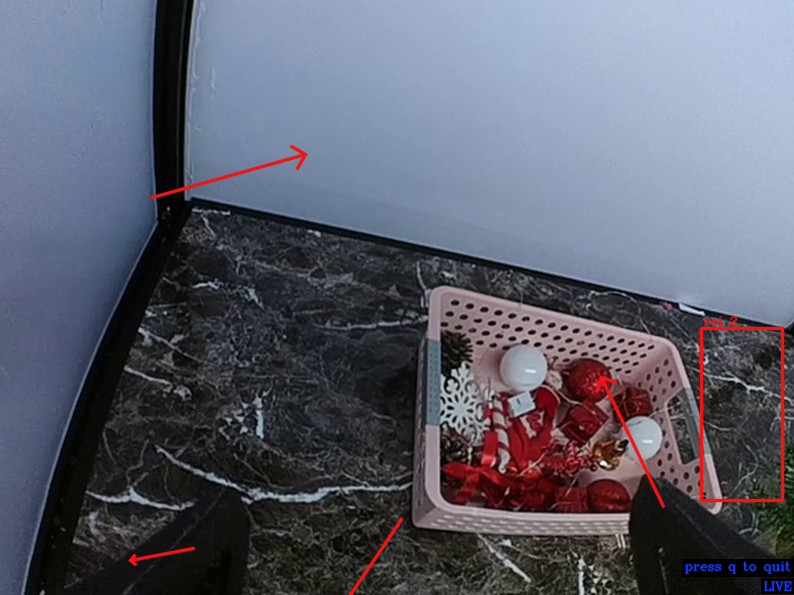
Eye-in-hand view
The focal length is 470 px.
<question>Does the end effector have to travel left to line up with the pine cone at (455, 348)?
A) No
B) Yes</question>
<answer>A)</answer>
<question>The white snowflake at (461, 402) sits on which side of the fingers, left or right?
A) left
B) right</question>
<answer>B)</answer>
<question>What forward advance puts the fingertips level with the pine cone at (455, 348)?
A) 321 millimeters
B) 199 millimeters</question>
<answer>A)</answer>
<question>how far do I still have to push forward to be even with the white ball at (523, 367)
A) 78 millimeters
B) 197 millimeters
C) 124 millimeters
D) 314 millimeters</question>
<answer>D)</answer>
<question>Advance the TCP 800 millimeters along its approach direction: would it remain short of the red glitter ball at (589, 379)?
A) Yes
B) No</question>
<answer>B)</answer>
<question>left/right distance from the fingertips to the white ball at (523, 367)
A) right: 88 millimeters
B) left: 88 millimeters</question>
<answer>A)</answer>
